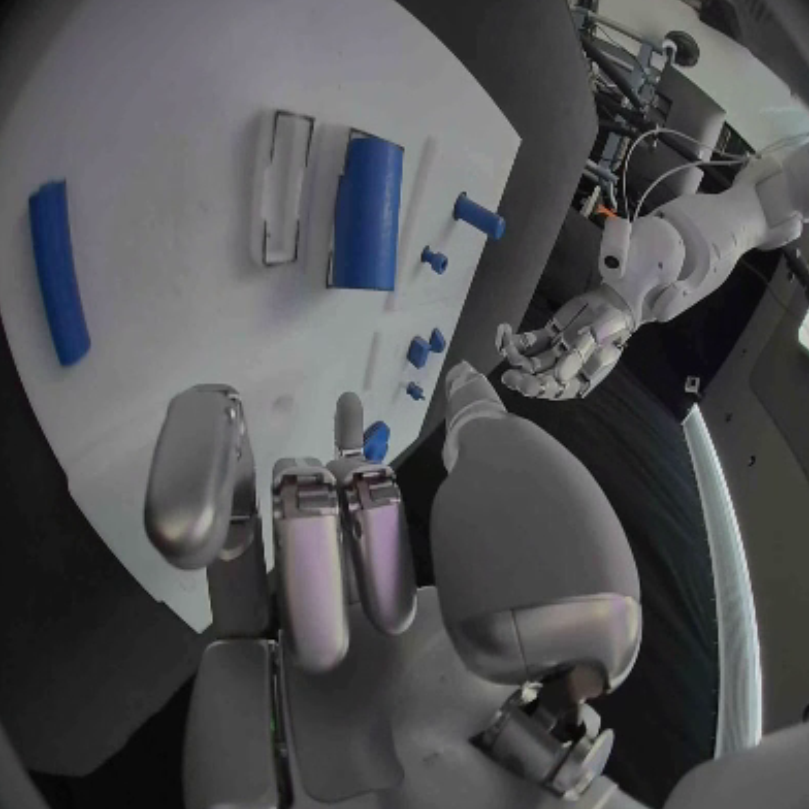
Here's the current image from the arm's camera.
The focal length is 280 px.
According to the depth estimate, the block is 0.113 metres from the camera.
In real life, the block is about 0.059 metres long.
